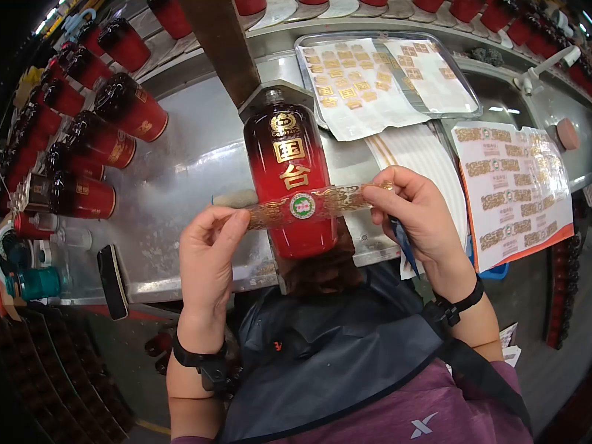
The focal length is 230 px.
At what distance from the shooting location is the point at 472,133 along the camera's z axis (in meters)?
0.31

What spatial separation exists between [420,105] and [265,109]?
0.28 m

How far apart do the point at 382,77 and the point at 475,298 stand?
0.40 meters

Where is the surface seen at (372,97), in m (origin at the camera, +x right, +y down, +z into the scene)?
(0.128, -0.219, 0.339)

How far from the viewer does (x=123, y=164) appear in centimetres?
36.4

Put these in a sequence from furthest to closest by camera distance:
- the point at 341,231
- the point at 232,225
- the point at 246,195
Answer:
the point at 341,231 → the point at 246,195 → the point at 232,225

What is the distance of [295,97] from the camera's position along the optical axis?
9.96 inches

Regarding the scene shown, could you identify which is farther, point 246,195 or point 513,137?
point 513,137

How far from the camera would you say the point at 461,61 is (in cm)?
32.9

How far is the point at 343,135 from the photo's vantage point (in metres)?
0.30

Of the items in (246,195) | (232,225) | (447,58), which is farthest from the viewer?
(447,58)

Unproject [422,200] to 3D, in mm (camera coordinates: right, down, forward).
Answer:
(127, -22, 205)

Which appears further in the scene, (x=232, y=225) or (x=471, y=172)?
(x=471, y=172)

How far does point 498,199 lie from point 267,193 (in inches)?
16.42

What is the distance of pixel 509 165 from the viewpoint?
12.01 inches

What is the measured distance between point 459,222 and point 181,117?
553mm

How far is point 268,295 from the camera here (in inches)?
14.88

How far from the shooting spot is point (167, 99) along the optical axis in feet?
1.25

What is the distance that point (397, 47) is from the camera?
0.34m

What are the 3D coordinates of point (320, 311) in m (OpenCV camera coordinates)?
(0.034, 0.129, 0.307)

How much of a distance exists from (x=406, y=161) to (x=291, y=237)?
239 mm

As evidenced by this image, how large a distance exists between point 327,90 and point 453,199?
0.29m
